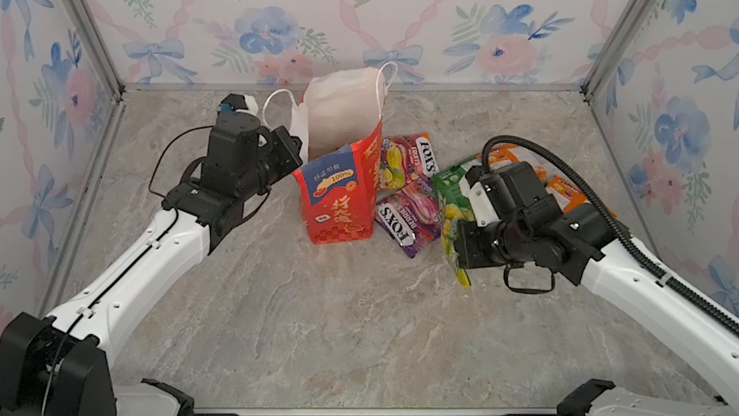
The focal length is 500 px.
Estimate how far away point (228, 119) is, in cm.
64.0
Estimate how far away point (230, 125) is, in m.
0.624
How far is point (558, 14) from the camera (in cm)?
111.0
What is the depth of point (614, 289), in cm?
51.4
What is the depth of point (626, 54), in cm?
113.7
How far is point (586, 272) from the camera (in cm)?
53.5
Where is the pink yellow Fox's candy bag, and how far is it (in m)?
(406, 161), 1.063 m
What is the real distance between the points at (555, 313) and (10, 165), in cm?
101.4
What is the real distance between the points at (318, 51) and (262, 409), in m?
0.763
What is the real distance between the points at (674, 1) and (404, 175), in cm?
63.6
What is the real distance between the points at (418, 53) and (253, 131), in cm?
68.6
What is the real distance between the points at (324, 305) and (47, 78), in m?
0.694
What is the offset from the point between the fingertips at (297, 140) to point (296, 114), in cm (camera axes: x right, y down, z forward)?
-0.3, -4.4, 1.6
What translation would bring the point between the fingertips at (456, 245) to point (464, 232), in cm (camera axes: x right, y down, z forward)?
-1.5, -4.1, -10.1
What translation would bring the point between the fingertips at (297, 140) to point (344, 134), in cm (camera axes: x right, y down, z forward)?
8.5, -1.2, 19.1
